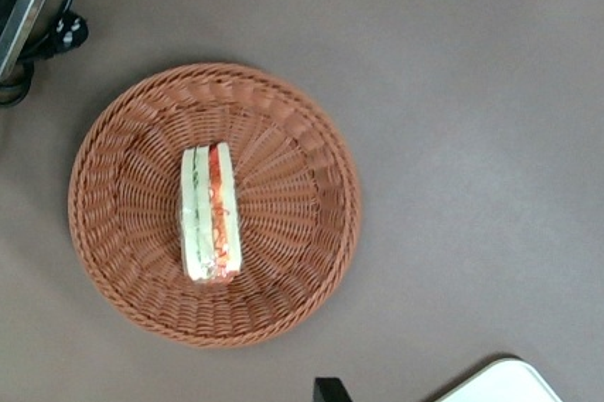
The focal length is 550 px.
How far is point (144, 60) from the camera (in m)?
0.575
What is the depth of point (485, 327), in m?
0.613
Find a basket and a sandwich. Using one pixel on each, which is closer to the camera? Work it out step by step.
Basket: pixel (122, 197), depth ≈ 59.5 cm
Sandwich: pixel (207, 213), depth ≈ 51.3 cm
Compare the depths: 51.3 < 59.5
Answer: sandwich
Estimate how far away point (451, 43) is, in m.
0.548
